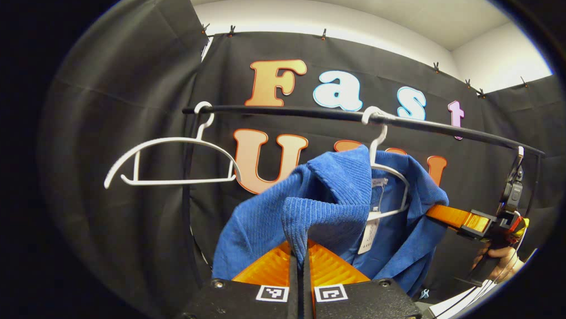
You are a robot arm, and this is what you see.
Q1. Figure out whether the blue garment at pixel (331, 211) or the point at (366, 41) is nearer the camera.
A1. The blue garment at pixel (331, 211).

